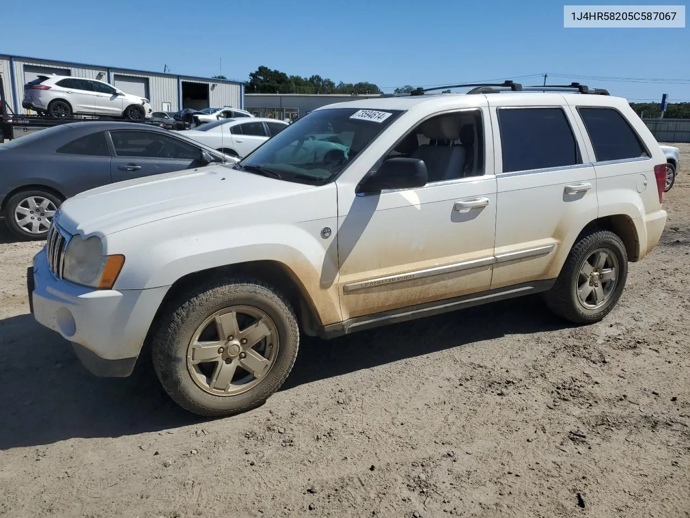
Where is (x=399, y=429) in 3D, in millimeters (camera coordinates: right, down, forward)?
(322, 1001, 3359)

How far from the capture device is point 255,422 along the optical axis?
342cm

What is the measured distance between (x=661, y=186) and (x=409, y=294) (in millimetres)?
2788

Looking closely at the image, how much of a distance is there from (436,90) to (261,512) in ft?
12.3

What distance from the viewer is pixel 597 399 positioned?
3746mm

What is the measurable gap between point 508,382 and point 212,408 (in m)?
2.01

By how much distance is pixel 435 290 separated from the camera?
400 cm

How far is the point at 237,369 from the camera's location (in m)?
3.51

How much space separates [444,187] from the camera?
390 cm

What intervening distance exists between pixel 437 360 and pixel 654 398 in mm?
1454

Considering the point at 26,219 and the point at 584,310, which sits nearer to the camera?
the point at 584,310

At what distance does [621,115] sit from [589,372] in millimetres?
2303

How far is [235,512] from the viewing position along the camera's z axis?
2.65 m

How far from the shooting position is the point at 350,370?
413 centimetres

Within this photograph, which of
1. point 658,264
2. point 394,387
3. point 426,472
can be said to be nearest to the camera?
point 426,472

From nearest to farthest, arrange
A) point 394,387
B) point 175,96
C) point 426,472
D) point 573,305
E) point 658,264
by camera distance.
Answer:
point 426,472 < point 394,387 < point 573,305 < point 658,264 < point 175,96

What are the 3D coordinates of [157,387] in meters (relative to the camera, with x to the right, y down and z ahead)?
(-1.25, 0.85, 3.79)

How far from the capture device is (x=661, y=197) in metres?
5.17

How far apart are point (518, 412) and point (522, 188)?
162 cm

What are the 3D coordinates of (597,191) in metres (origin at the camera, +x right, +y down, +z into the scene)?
(2.04, -0.55, 4.62)

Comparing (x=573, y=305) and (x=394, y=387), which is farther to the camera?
(x=573, y=305)

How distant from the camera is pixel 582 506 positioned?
271cm

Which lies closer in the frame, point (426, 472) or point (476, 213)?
point (426, 472)
